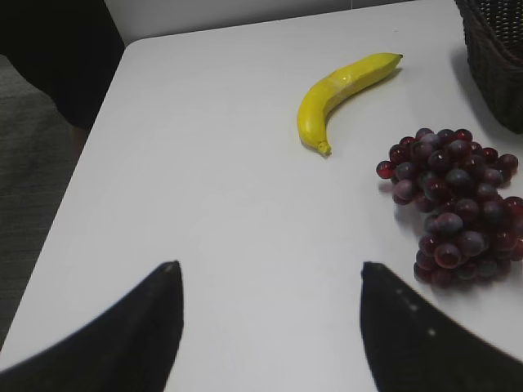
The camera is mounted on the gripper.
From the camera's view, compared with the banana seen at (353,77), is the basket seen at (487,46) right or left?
Right
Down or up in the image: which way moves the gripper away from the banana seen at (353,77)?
Down
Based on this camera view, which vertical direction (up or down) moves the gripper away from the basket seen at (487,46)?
Down
